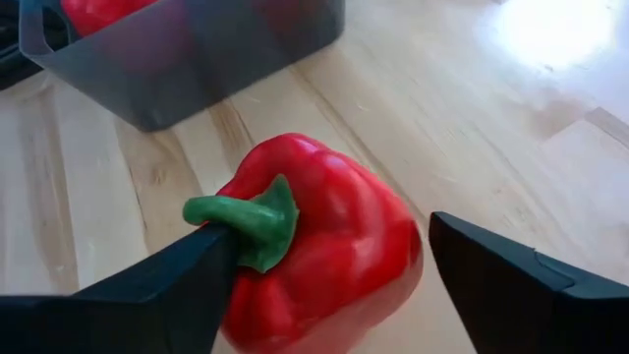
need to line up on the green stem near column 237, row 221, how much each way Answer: Left: 3.2cm, up: 1.2cm.
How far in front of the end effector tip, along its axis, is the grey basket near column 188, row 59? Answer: 10.4cm.
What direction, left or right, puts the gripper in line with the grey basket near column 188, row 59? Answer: Left.
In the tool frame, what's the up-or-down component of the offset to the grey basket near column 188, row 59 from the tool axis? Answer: Up: 5.5cm.
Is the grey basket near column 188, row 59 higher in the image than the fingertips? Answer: Yes.
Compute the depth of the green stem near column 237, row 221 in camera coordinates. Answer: 9.1cm.
